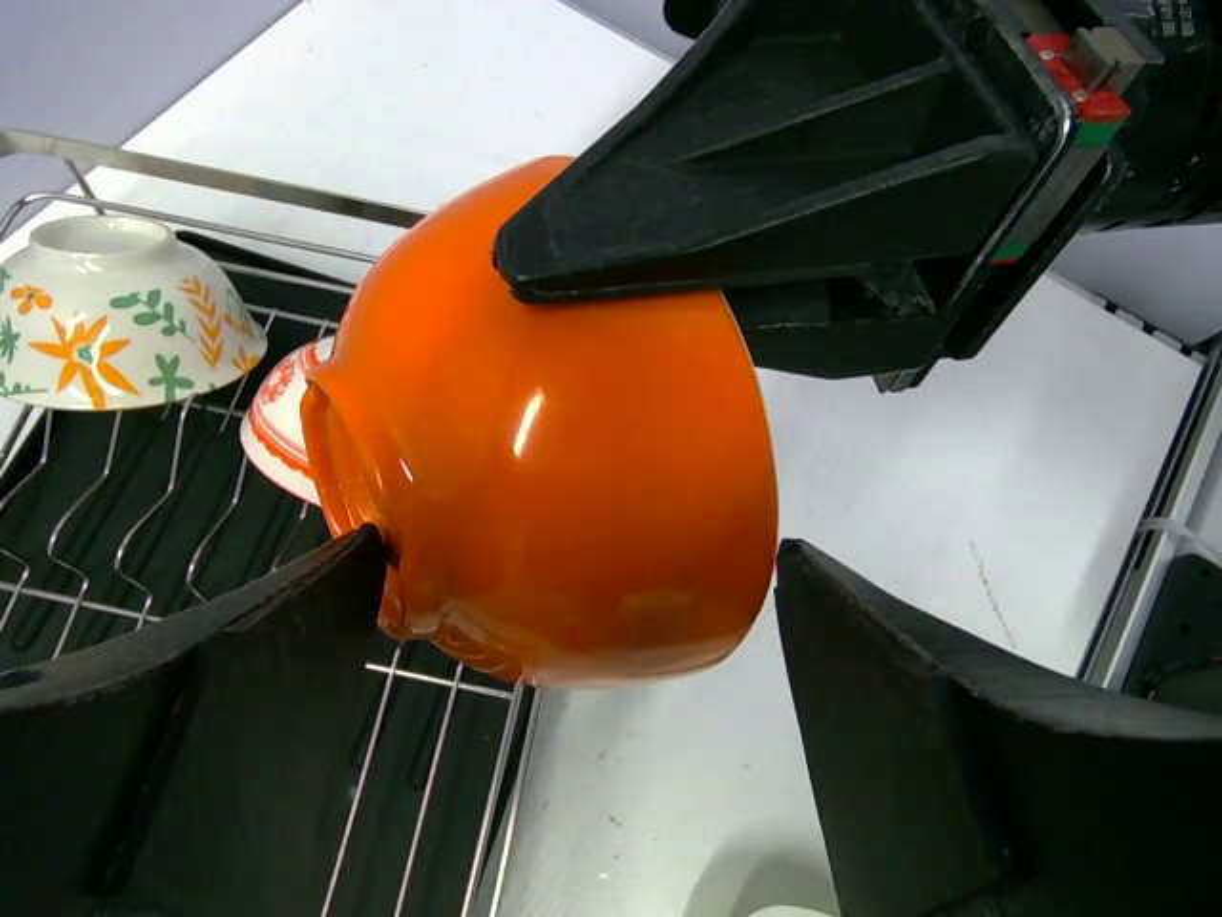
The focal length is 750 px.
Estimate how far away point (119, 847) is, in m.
0.070
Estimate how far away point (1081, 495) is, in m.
0.467
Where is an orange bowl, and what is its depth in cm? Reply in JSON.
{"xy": [562, 472], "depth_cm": 11.2}
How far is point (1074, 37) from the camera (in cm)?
10.9
